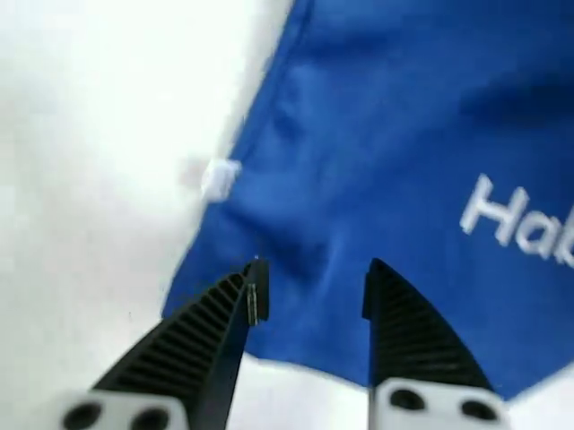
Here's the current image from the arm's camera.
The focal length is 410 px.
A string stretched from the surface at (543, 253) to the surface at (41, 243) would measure 0.19 metres.
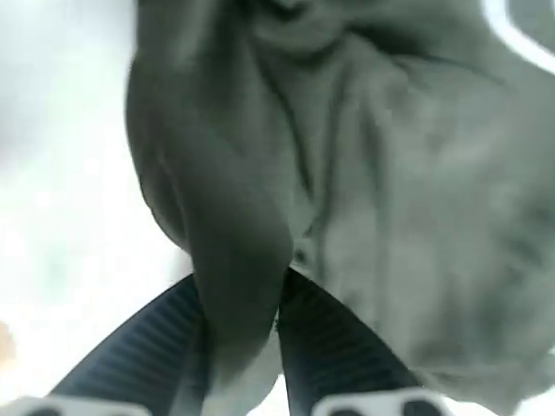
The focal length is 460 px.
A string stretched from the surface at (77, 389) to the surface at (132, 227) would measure 0.08 metres.
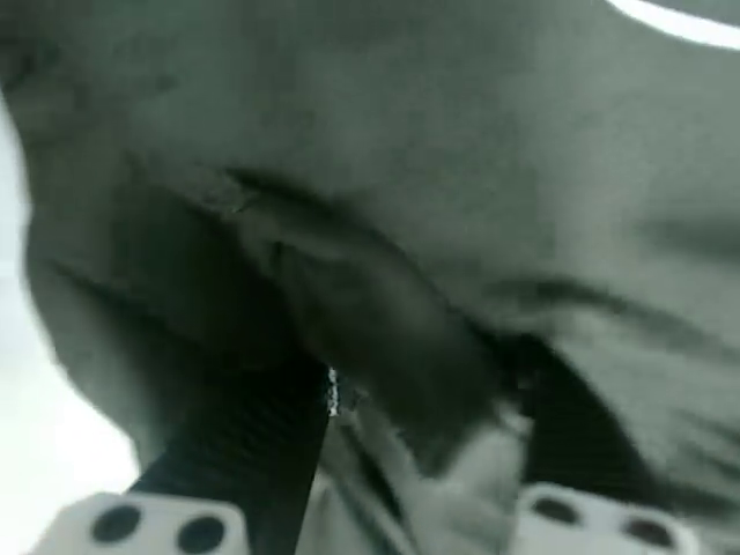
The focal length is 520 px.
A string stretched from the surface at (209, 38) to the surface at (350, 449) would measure 0.10 metres.
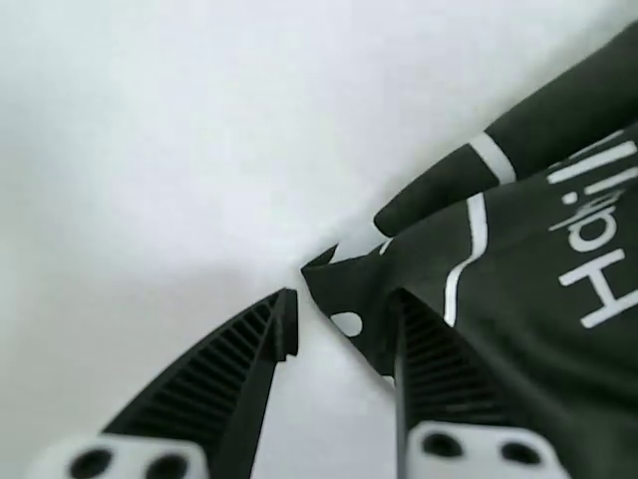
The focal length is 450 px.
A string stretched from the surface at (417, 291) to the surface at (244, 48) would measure 0.08 metres.
